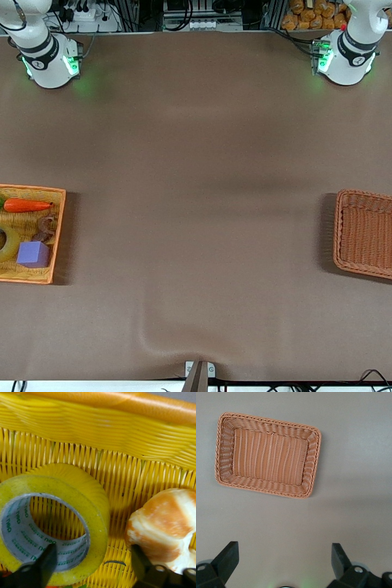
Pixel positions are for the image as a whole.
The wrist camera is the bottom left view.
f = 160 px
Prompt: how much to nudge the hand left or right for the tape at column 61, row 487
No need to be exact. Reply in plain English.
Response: Measured left/right from the fingertips, the tape at column 61, row 487 sits 2 cm left.

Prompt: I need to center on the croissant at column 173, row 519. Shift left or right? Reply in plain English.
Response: To center on the croissant at column 173, row 519, the arm must translate right.

